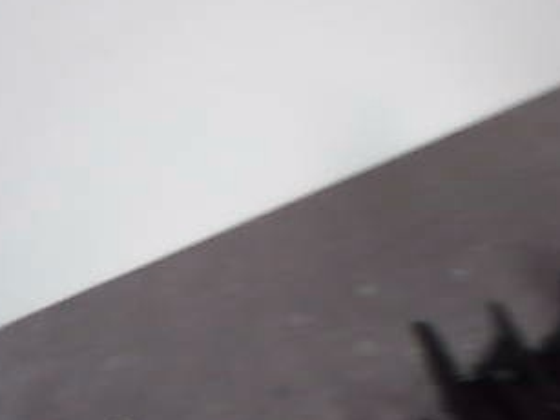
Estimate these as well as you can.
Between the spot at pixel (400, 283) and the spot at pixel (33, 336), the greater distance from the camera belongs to the spot at pixel (33, 336).
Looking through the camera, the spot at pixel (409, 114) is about 879 mm away.
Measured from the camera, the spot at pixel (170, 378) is 729 mm away.
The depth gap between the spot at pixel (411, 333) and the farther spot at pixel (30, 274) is 241 mm.
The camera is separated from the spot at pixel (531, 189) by 750 mm.
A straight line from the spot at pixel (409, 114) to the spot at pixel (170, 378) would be 373 mm long.
